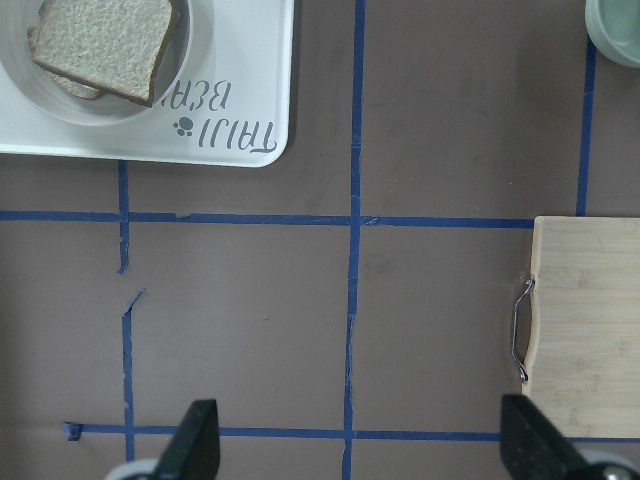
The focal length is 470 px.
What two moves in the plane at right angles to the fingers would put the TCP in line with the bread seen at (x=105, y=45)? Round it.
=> Left by 21 cm and up by 20 cm.
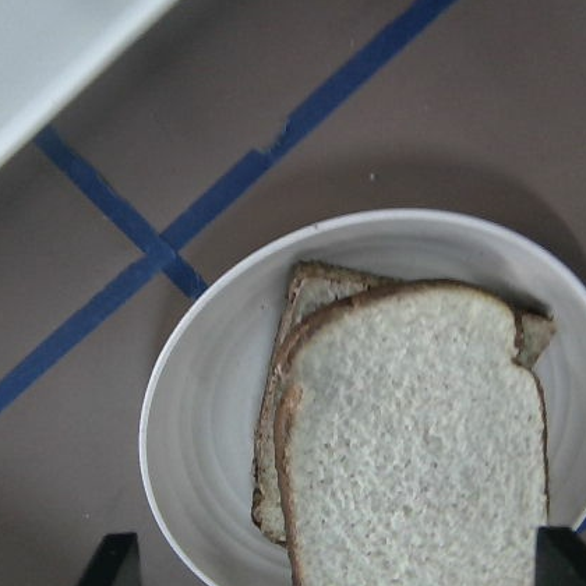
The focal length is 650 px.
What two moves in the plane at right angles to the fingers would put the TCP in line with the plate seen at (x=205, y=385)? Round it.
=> Left by 4 cm and up by 2 cm.
